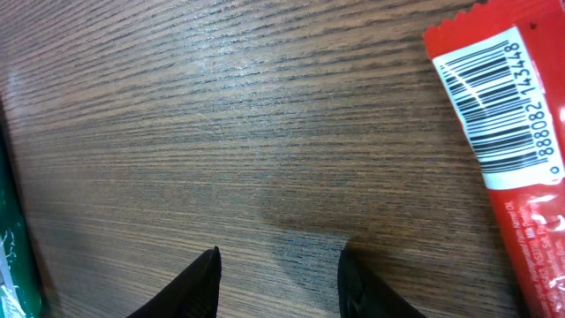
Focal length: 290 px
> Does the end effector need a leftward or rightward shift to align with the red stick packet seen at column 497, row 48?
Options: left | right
right
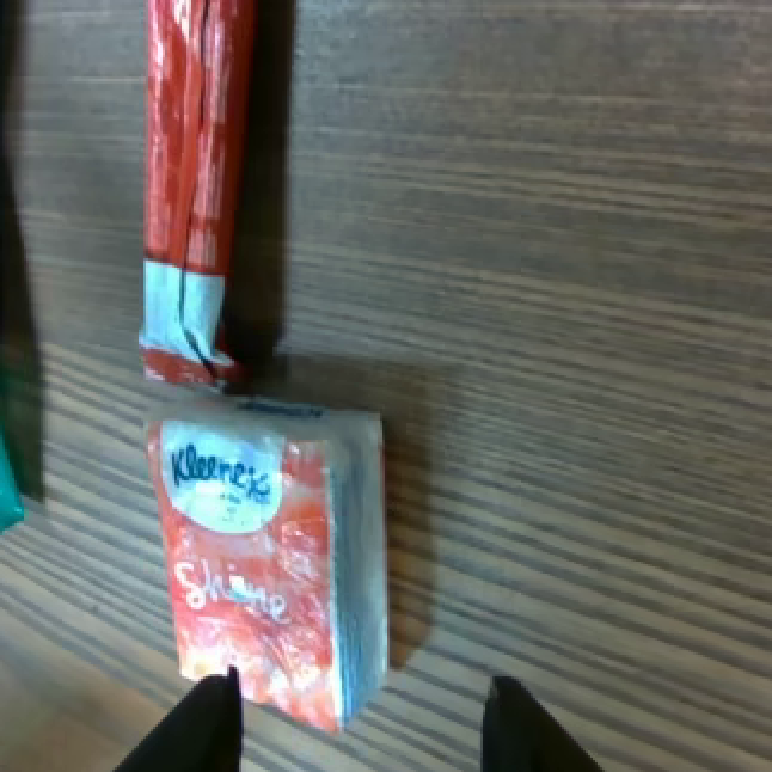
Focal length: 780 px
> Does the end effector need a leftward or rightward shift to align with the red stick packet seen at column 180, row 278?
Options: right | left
left
